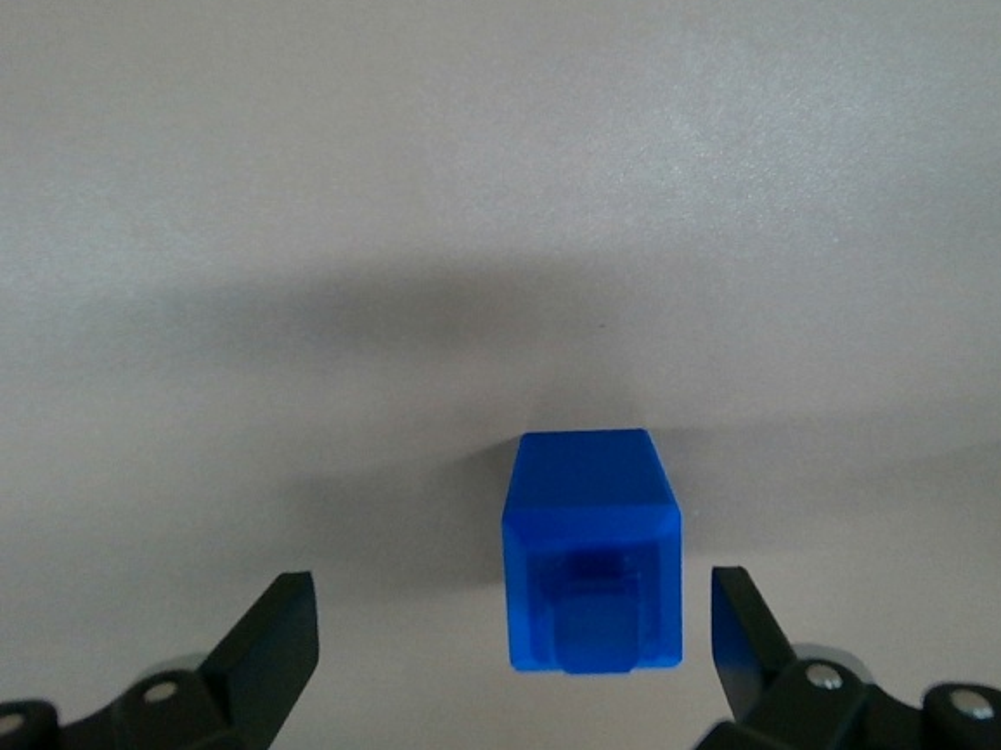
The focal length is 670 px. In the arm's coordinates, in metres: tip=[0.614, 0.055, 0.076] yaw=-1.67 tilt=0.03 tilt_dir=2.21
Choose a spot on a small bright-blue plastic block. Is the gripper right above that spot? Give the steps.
Small bright-blue plastic block: pixel (591, 525)
Spot straight below the gripper: (525, 530)
Error right in the image ≈ 0.017 m
Error up in the image ≈ 0.001 m
Image right, in the arm's axes = (cos(yaw), sin(yaw)) = (cos(-1.67), sin(-1.67)) = (-0.099, -0.995)
Image up, in the arm's axes = (-sin(yaw), cos(yaw)) = (0.995, -0.099)
Move = error right · image right + error up · image up = 0.017 · (-0.099, -0.995) + 0.001 · (0.995, -0.099) = (-0.001, -0.017) m
New position = tip + move = (0.614, 0.055) + (-0.001, -0.017) = (0.613, 0.038) m
Distance to move = √((-0.001)² + (-0.017)²) = 0.017 m
Lined up (within 0.02 m)? 0.017 < 0.02, so yes
